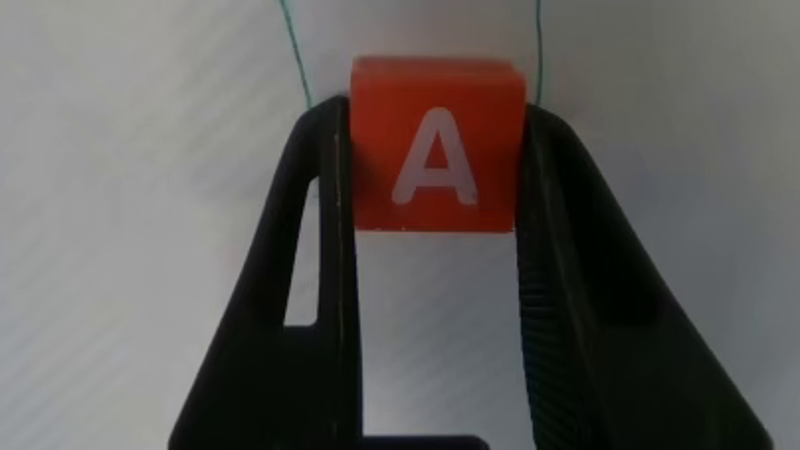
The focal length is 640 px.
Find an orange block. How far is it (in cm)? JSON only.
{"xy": [434, 108], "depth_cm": 10.7}
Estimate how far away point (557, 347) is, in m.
0.080
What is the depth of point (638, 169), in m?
0.129
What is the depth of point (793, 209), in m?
0.132
